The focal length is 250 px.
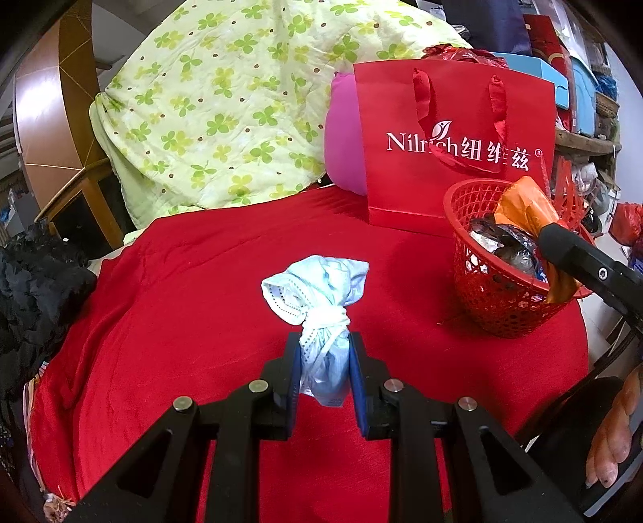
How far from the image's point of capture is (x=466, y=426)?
5.3cm

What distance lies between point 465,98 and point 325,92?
0.569 m

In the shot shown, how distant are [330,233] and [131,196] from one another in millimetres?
978

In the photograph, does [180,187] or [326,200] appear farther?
[180,187]

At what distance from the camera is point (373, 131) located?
381 mm

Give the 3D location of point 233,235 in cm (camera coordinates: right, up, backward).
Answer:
(-23.4, 11.0, -62.7)

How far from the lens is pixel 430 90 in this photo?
0.273m

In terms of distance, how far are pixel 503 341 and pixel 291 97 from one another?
1011mm

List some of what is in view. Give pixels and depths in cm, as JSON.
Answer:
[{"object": "red cloth", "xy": [180, 322], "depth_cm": 41.8}, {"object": "knotted pale-blue face mask", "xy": [321, 289], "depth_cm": 12.1}, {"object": "red basket", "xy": [481, 289], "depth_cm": 23.8}]

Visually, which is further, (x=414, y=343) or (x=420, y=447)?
(x=414, y=343)

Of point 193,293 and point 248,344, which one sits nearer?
point 248,344

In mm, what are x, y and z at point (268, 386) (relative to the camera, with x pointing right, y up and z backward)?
(-19, -39, -80)

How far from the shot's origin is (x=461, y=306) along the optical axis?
31.0 cm

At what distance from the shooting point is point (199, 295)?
1.533ft

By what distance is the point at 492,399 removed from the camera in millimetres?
205

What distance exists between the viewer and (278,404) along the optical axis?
74 mm

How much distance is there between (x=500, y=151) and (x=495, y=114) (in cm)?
6.4

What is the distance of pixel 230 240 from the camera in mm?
610
